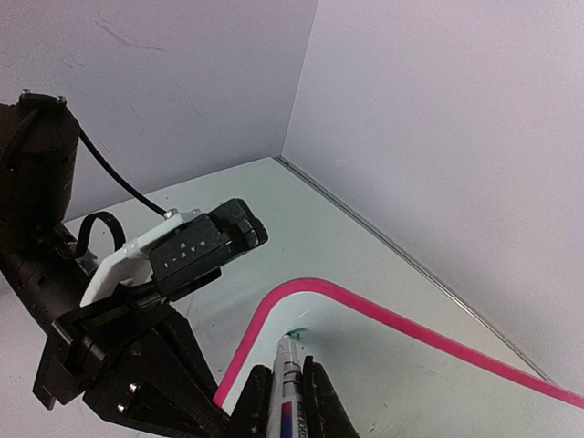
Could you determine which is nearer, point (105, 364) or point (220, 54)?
point (105, 364)

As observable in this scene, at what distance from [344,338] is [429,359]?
0.041 meters

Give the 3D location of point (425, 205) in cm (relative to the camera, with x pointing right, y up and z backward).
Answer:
(25.6, 2.5, -53.6)

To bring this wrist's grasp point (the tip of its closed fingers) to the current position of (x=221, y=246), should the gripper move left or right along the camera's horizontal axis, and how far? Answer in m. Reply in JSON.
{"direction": "left", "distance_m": 0.029}

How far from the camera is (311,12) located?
56.9cm

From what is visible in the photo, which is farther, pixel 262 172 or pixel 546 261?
pixel 262 172

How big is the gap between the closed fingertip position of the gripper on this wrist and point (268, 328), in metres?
0.050

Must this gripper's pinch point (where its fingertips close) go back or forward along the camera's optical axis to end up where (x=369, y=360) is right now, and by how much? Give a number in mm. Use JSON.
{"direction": "forward", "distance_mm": 37}

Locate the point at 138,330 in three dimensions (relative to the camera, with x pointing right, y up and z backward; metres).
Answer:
(-0.074, -0.055, -0.139)

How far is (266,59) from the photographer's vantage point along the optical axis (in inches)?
22.85

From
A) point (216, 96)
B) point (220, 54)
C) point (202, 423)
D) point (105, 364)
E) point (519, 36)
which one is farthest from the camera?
point (216, 96)

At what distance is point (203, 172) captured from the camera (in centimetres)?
65.1

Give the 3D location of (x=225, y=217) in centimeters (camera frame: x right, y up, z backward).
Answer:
(-2.7, 0.1, -13.8)

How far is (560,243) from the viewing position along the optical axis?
357 mm

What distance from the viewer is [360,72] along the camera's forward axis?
548 mm

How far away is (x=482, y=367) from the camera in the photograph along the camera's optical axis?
0.118 m

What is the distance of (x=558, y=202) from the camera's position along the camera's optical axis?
34.6 centimetres

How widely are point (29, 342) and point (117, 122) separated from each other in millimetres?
355

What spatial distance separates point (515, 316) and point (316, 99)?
23.27 inches

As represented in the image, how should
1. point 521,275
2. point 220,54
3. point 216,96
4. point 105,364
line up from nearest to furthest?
1. point 105,364
2. point 521,275
3. point 220,54
4. point 216,96

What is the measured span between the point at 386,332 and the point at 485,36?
47.0 cm

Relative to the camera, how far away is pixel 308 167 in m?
0.736

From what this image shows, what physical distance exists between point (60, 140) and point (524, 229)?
567mm

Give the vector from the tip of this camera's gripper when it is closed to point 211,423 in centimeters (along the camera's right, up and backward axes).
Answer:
(-4.1, -5.5, -4.3)

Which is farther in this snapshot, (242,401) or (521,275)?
(521,275)

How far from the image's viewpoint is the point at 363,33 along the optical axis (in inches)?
20.06

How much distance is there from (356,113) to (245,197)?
10.79 inches
